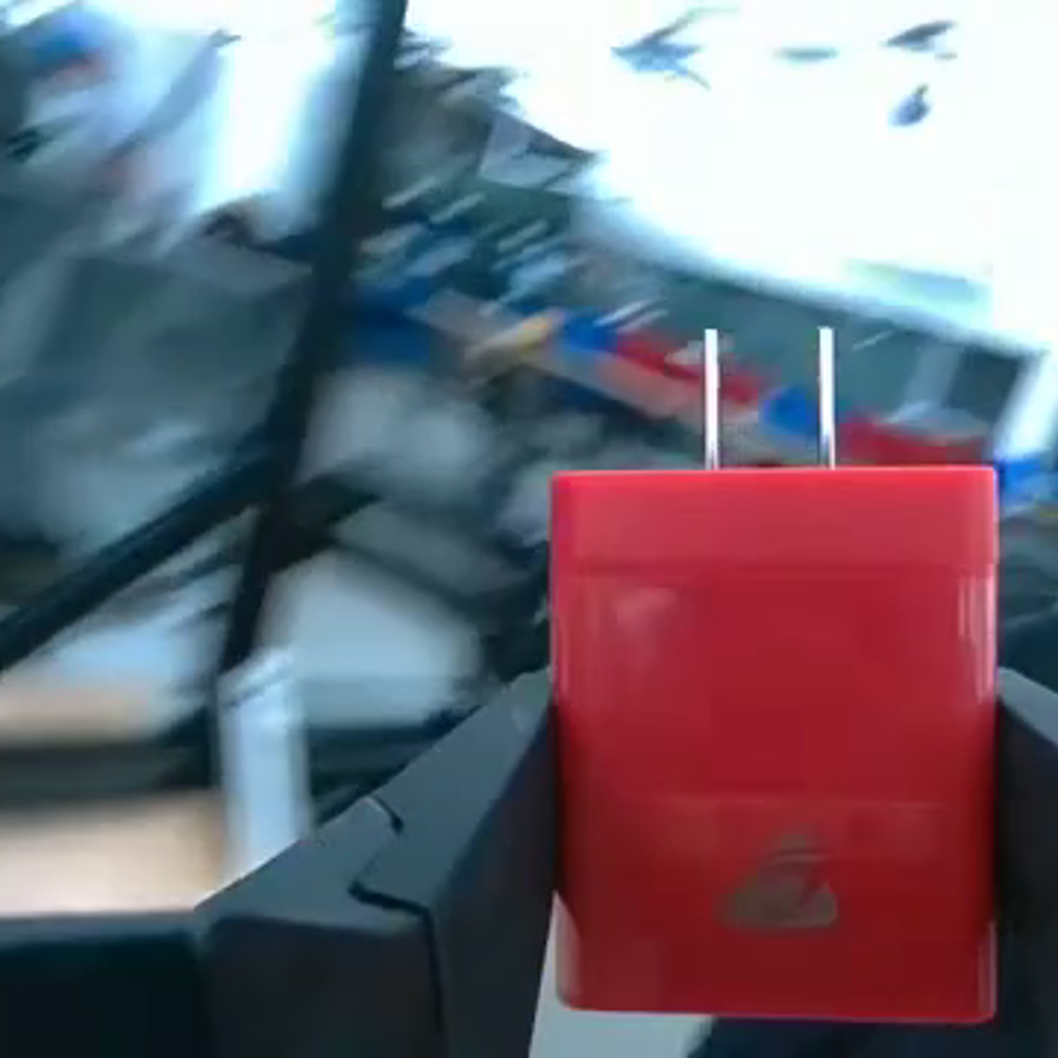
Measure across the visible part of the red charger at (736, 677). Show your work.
Physical size ≈ 4.2 cm
Opposite edges: (556, 677), (991, 677)
Apparent size = 991 − 556 = 435 px
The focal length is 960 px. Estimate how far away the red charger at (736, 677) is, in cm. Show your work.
Distance = focal length × physical size ÷ apparent size = 960 × 4.2 ÷ 435 = 9.3 cm
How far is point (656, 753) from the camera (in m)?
0.09
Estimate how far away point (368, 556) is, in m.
0.82
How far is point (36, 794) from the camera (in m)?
0.58
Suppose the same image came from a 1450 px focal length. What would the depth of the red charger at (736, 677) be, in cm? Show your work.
Distance = focal length × physical size ÷ apparent size = 1450 × 4.2 ÷ 435 = 14.0 cm
